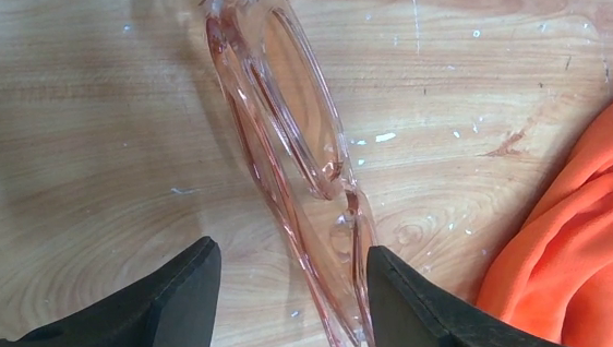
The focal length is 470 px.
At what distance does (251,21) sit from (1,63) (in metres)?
0.064

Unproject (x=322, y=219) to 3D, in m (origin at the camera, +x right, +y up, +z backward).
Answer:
(0.005, -0.016, -0.163)

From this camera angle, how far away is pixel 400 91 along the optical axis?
0.177 meters

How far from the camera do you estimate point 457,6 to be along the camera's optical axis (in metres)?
0.177

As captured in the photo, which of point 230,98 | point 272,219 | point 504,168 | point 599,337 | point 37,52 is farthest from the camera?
point 599,337

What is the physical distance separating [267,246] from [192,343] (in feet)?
0.206

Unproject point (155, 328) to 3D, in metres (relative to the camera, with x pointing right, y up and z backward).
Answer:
(-0.027, -0.028, -0.082)

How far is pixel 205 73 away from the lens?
138 millimetres

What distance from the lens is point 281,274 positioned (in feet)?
0.585

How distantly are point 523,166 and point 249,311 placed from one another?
0.149 m

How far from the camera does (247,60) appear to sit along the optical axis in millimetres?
135

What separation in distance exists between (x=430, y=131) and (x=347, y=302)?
7.6cm

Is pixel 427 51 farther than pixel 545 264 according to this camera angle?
No

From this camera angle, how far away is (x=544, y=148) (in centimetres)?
23.5

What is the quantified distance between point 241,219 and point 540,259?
154 mm

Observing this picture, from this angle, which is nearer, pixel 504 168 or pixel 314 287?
pixel 314 287

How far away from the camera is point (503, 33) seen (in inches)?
7.62

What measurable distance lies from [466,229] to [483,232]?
14mm

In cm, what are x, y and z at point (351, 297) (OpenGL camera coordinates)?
(1.7, -4.7, -17.8)

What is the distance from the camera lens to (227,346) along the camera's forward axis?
177 mm

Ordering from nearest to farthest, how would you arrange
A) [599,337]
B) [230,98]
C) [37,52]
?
[37,52], [230,98], [599,337]

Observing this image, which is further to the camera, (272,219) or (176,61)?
(272,219)

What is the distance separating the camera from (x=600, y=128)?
0.235m
